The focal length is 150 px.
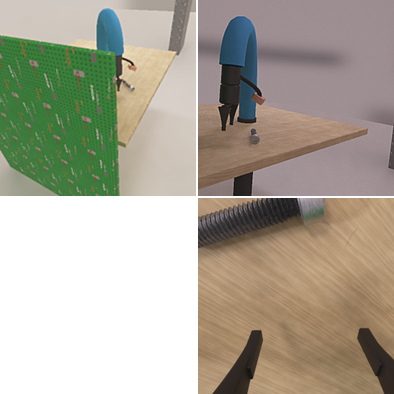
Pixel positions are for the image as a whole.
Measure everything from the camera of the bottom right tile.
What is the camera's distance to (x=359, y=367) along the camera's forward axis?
0.717ft

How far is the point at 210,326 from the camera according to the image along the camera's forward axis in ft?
0.593

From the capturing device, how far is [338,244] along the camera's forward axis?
0.134 m

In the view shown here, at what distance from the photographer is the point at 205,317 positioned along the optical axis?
6.87 inches

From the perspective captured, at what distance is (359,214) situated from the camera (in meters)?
0.122

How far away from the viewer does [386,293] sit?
15.8 centimetres

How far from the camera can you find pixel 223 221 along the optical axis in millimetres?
105

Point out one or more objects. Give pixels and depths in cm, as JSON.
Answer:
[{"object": "bolt", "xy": [243, 221], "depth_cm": 10.4}]

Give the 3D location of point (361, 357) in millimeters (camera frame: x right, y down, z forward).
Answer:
(92, 86, 208)

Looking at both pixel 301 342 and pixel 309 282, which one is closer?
pixel 309 282

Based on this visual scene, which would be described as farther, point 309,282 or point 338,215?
point 309,282

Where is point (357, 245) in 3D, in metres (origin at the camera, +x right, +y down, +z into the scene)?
(0.056, -0.045, 0.135)

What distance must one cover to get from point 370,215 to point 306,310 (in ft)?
0.351

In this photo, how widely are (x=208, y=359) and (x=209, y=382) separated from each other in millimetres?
56

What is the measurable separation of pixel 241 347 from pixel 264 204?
0.548 feet

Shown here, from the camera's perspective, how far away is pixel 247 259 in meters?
0.142

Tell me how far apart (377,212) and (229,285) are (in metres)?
0.150
